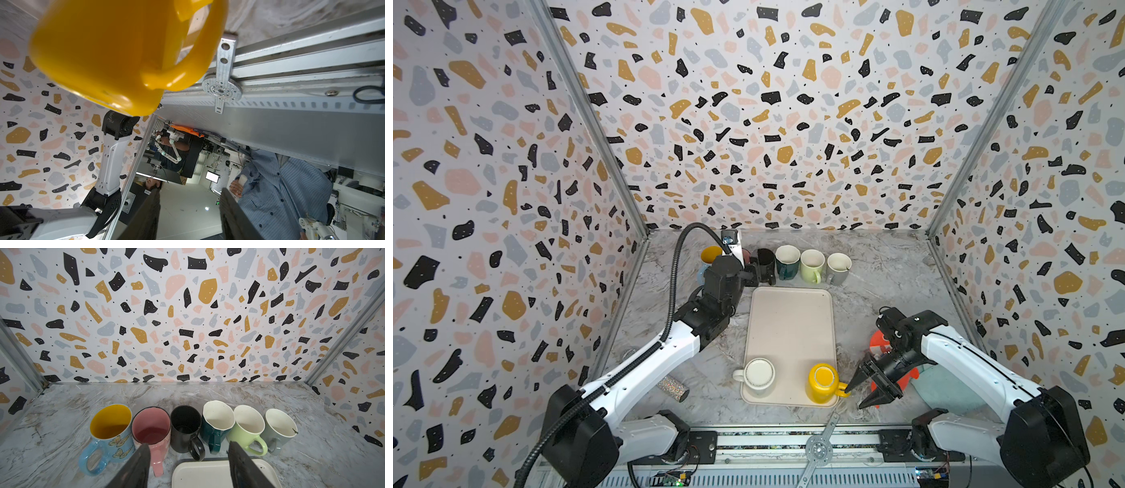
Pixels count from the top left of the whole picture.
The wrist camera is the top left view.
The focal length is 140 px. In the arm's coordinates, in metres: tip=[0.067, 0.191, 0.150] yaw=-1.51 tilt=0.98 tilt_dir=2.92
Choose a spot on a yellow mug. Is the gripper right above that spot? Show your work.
Yellow mug: at (108, 54)
Going straight down, the gripper lands at: (248, 28)
Gap right in the image ≈ -0.066 m
Gap up in the image ≈ 0.040 m (measured in the arm's xy plane; from this camera angle, the point appears below the landing spot)
Image right, in the arm's axes = (cos(yaw), sin(yaw)) = (cos(-1.51), sin(-1.51)) = (0.061, -0.998)
Image up, in the arm's axes = (-sin(yaw), cos(yaw)) = (0.998, 0.061)
Move = gap right × image right + gap up × image up = -0.066 × (0.061, -0.998) + 0.040 × (0.998, 0.061) = (0.036, 0.068) m
New position = tip + move = (0.067, 0.191) + (0.036, 0.068) = (0.103, 0.259) m
Distance to move = √(0.036² + 0.068²) = 0.077 m
Lined up (within 0.02 m)? 0.077 ≥ 0.02, so no
